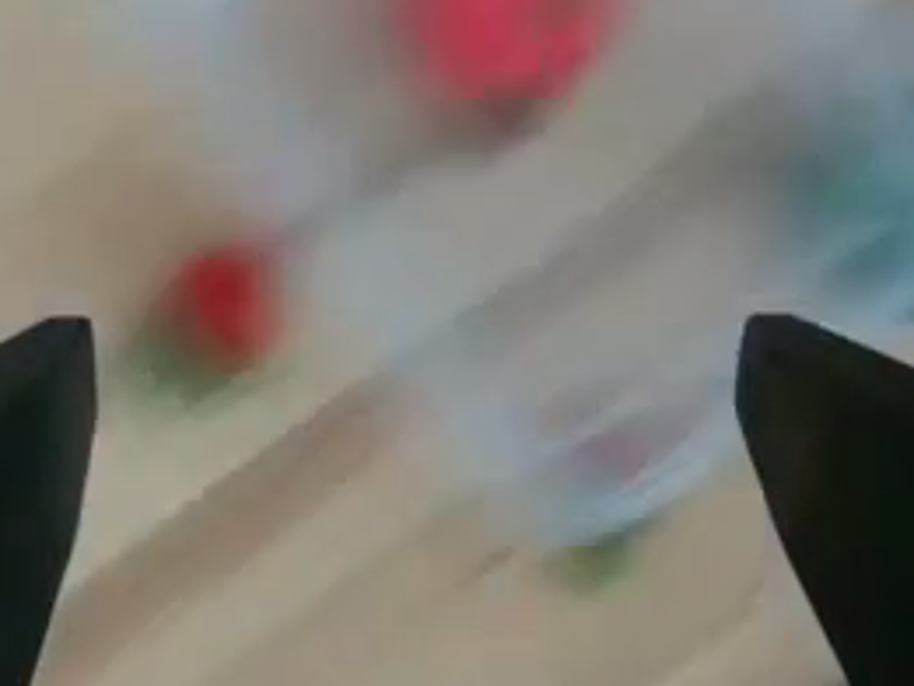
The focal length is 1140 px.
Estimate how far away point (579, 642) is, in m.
0.334
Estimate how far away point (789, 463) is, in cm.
9.7
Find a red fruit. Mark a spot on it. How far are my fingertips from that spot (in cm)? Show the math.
Where the fingertips would meet: at (429, 377), depth ≈ 11.0 cm
Red fruit: at (225, 309), depth ≈ 30.1 cm
Ahead = object depth - fingertip depth = 30.1 - 11.0 = 19.1 cm
Right of the fingertips ≈ -3.6 cm
Down from the fingertips ≈ 1.5 cm
Straight-line distance = √(ahead² + right² + down²) = √(19.1² + (-3.6)² + 1.5²) = 19.5 cm
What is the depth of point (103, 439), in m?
0.304
